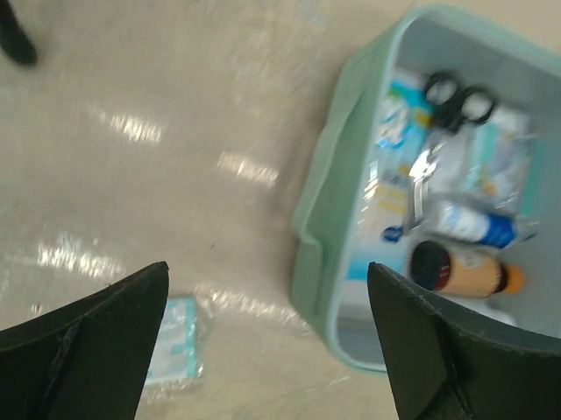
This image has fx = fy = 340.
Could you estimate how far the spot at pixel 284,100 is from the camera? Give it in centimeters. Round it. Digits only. 28
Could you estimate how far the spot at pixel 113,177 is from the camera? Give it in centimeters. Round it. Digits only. 25
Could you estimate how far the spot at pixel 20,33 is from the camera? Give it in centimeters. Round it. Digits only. 21
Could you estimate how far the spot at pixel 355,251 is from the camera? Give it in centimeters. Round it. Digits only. 30
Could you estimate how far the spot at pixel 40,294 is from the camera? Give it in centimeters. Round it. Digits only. 24
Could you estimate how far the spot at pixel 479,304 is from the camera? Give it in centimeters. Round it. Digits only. 31
